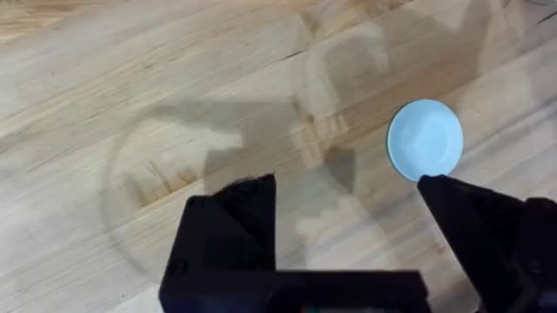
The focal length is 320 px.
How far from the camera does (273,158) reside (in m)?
0.405

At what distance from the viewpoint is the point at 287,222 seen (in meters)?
0.412

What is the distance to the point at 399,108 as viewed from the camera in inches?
17.12

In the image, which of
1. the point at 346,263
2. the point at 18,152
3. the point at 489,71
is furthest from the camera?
the point at 489,71

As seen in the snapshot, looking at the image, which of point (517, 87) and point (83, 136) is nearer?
point (83, 136)

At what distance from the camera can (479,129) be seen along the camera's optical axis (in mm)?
459

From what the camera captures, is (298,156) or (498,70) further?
(498,70)

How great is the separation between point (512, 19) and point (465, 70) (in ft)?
0.358

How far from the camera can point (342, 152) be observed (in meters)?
0.422

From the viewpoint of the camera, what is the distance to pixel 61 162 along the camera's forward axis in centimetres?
36.0

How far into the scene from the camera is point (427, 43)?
43.9 cm

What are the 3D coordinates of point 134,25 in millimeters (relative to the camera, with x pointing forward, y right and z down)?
(370, -165, -156)

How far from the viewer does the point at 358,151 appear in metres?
0.426

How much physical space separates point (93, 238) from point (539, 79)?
65.2cm

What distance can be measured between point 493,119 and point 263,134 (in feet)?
1.120

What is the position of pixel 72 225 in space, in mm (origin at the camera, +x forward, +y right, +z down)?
(365, -234, 76)

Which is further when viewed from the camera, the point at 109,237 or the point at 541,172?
the point at 541,172

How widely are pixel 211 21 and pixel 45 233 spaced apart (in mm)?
312

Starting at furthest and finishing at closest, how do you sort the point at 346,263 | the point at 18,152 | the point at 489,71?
the point at 489,71, the point at 346,263, the point at 18,152

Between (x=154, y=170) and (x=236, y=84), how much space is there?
14.4 cm

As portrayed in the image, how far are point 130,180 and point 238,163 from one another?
129mm

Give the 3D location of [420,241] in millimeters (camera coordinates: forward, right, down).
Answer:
(448, 205, 115)

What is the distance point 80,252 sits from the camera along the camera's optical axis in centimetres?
36.7
